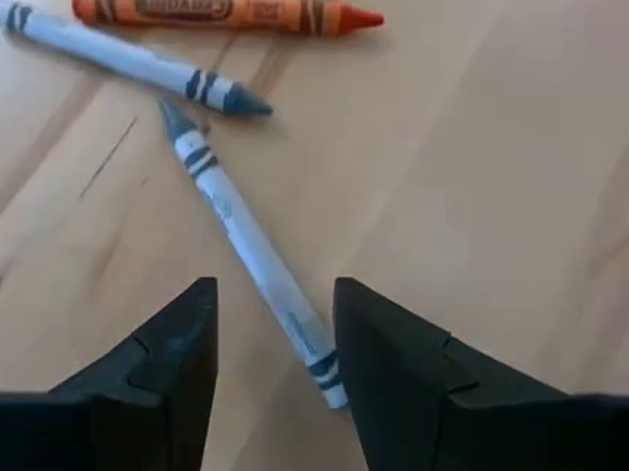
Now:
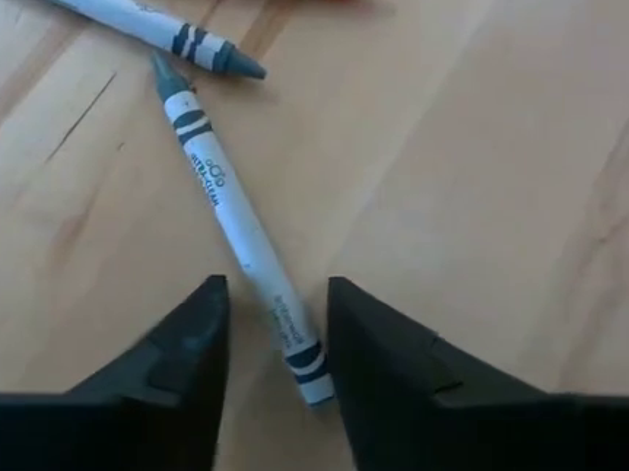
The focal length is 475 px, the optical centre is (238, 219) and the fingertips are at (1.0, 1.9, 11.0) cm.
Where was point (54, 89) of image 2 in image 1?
[83, 135]
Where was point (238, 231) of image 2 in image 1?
[251, 254]
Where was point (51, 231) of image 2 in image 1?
[83, 262]
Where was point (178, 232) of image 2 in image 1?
[198, 259]
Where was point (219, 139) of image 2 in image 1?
[228, 173]
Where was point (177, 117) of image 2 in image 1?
[186, 156]
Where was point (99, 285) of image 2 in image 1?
[128, 308]
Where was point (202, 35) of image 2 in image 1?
[212, 79]
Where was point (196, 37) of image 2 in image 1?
[207, 81]
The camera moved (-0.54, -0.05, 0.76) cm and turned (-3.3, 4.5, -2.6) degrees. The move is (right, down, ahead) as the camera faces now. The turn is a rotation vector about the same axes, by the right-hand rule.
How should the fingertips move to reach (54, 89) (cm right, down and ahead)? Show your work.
Same point in image 1: (83, 135)
Lens distortion: small
With the camera's turn undone = (83, 135) rotated by (3.3, -4.5, 2.6) degrees = (43, 95)
Parallax in x = 43 - 54 = -11 px
Pixels from centre = 43 - 238 = -195 px
Depth = (focal length × move right - pixels from centre × move ahead) / parallax = (475 × (-0.54) - (-195) × 0.76) / (-11) = (-256.5 - (-148.2)) / (-11) = -108.3 / (-11) = 9.8 cm
Right of the camera = (x - centre x) × depth / focal length = (54 - 238) × 9.8 / 475 = -3.8 cm
Down from the camera = (y - centre y) × depth / focal length = (89 - 219) × 9.8 / 475 = -2.7 cm
From the fingertips = (right, down, depth) - fingertips = (-3.8, -2.7, 9.8) - (1.0, 1.9, 11.0) = (-4.8, -4.6, -1.2) cm
Between the fingers? no
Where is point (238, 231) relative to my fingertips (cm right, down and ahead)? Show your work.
Same point in image 1: (251, 254)
Lens distortion: small
With the camera's turn undone = (251, 254) rotated by (3.3, -4.5, 2.6) degrees = (213, 226)
Parallax in x = 213 - 238 = -25 px
Pixels from centre = 213 - 238 = -25 px
Depth = (focal length × move right - pixels from centre × move ahead) / parallax = (475 × (-0.54) - (-25) × 0.76) / (-25) = (-256.5 - (-19)) / (-25) = -237.5 / (-25) = 9.5 cm
Right of the camera = (x - centre x) × depth / focal length = (238 - 238) × 9.5 / 475 = 0.0 cm
Down from the camera = (y - centre y) × depth / focal length = (231 - 219) × 9.5 / 475 = 0.2 cm
From the fingertips = (right, down, depth) - fingertips = (0.0, 0.2, 9.5) - (1.0, 1.9, 11.0) = (-1.0, -1.7, -1.5) cm
Between the fingers? no
